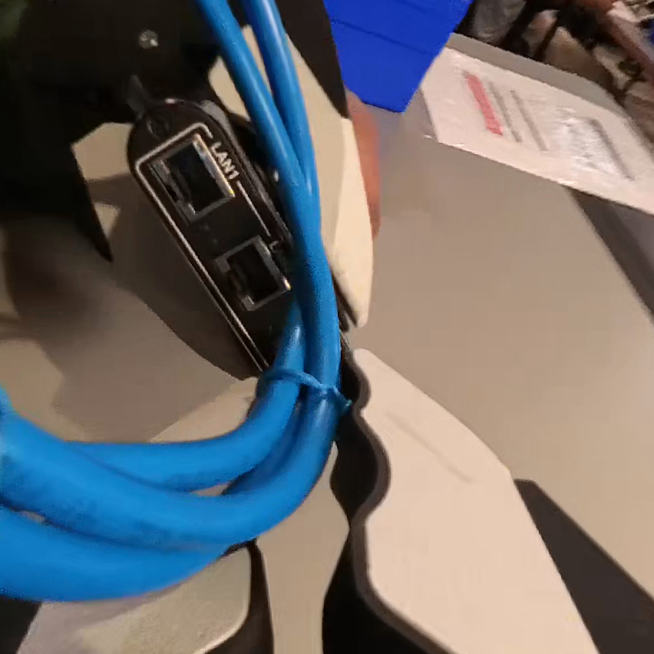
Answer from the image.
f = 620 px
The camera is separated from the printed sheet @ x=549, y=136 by 63.8 cm.
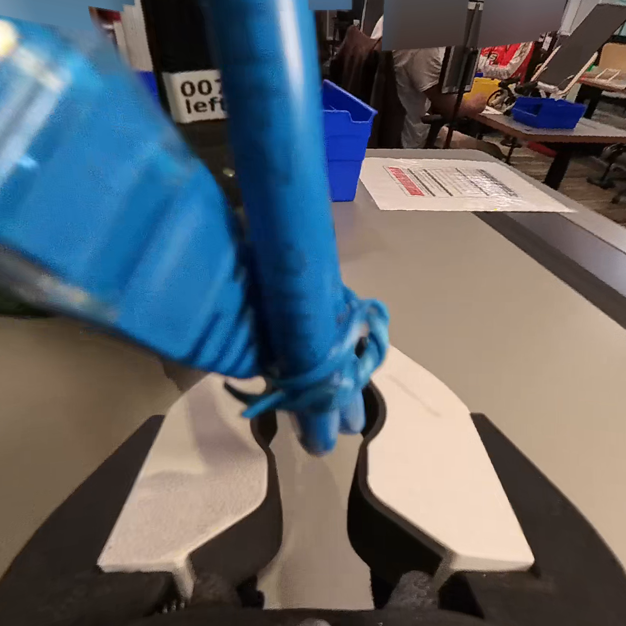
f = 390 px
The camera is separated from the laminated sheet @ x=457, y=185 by 62.7 cm.
